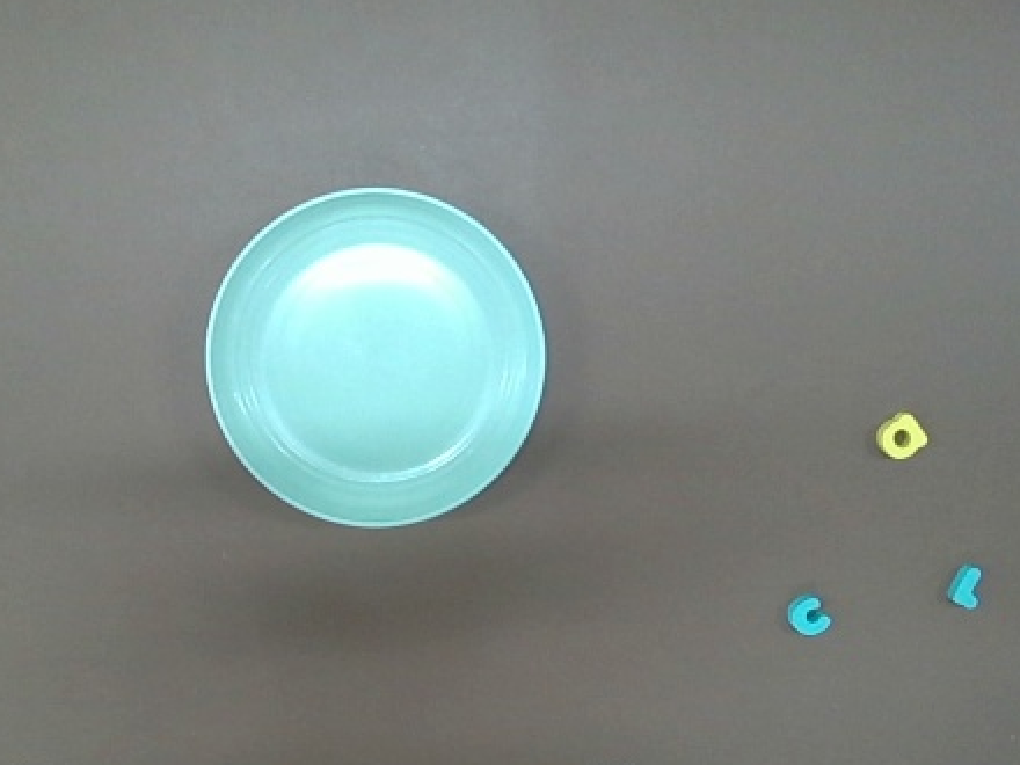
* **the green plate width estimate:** 19.8 centimeters
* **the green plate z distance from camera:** 54.1 centimeters
